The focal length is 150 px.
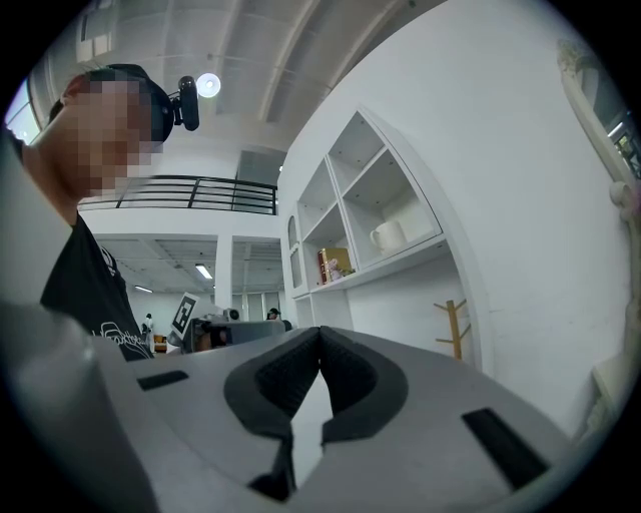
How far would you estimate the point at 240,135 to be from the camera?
3.052 m

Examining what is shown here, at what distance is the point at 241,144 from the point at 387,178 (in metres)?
4.304

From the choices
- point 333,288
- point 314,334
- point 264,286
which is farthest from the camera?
point 264,286

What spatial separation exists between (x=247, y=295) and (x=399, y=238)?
5.323 meters

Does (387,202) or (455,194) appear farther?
(387,202)

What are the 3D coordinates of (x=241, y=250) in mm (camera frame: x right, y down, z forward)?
(-1568, -76, 2779)

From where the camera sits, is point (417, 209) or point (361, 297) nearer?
point (417, 209)

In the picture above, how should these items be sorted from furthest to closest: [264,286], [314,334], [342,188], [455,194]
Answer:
[264,286] > [342,188] > [455,194] > [314,334]

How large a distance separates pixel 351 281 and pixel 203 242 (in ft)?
10.158

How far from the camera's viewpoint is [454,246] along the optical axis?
0.250 meters

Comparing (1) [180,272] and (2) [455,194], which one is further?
(1) [180,272]

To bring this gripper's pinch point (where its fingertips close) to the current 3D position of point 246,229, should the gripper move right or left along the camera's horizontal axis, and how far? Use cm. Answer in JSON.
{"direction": "left", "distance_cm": 115.0}

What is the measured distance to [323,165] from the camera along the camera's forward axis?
2.493 feet

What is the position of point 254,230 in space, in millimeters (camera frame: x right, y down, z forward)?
(-1048, -376, 2251)

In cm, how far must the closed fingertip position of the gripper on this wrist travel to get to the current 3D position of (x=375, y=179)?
55.9

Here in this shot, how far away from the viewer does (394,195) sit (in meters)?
0.612

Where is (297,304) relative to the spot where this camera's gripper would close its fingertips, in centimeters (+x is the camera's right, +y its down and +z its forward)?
(-15.6, 28.8, 90.4)

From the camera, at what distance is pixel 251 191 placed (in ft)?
9.083

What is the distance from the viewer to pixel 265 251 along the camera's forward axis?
10.142ft

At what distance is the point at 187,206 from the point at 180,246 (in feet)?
3.354

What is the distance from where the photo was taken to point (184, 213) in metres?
1.796

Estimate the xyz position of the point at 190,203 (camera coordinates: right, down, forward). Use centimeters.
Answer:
(-220.5, -86.1, 201.4)

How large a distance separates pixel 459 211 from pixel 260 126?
5.192m

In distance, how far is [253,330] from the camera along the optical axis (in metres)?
0.160

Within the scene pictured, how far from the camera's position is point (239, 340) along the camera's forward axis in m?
0.154

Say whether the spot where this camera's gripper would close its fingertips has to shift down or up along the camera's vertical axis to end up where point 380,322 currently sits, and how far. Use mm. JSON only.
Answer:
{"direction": "down", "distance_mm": 273}

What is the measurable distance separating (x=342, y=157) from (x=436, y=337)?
2.978 feet
